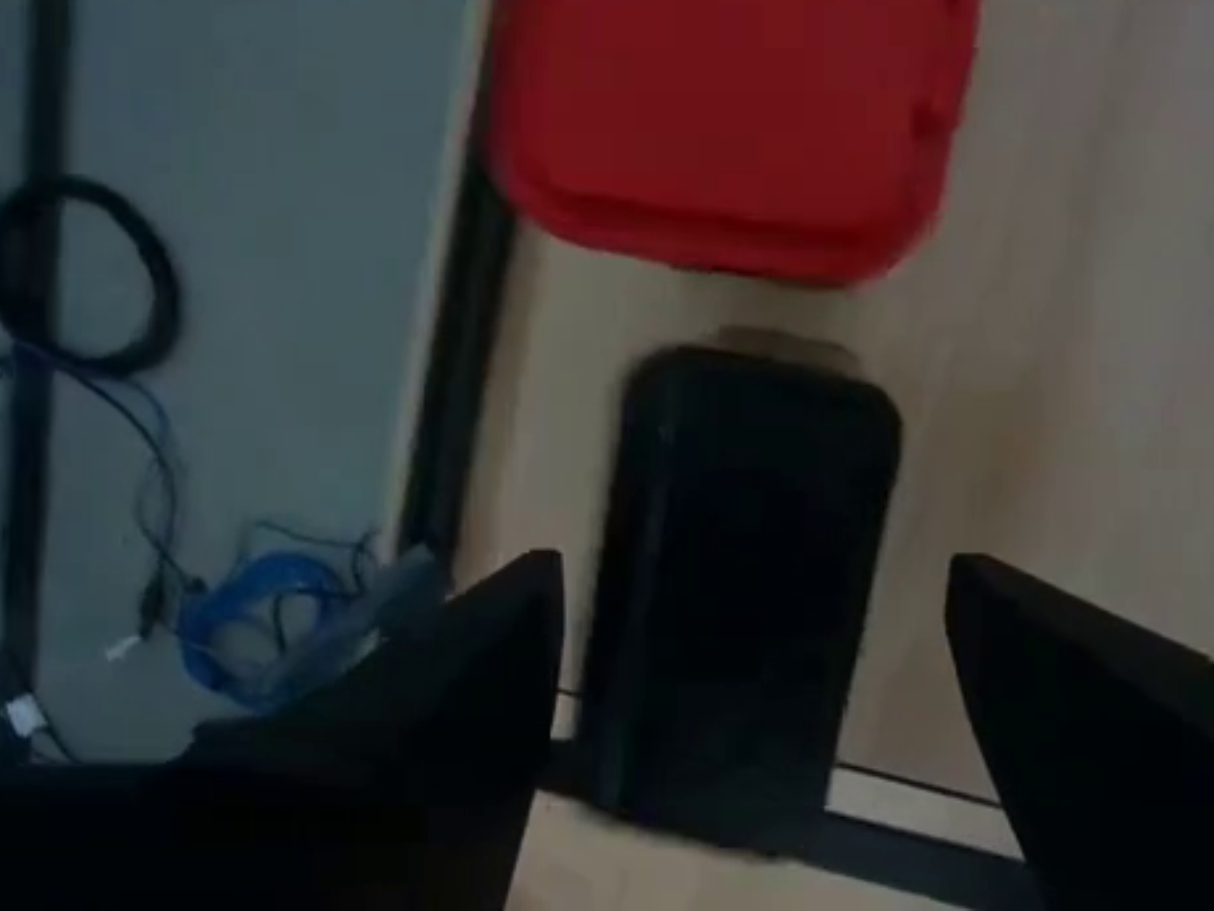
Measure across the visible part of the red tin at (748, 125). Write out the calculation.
Physical size ≈ 4.7 cm
Opposite edges: (491, 125), (957, 125)
Size in the image = 957 - 491 = 466 px
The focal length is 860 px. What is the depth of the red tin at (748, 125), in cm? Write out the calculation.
Distance = focal length * physical size / size in the image = 860 * 4.7 / 466 = 8.7 cm
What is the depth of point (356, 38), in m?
1.131
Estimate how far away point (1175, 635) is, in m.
0.310
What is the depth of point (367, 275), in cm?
118.0
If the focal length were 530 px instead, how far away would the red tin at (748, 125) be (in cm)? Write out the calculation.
Distance = focal length * physical size / size in the image = 530 * 4.7 / 466 = 5.3 cm
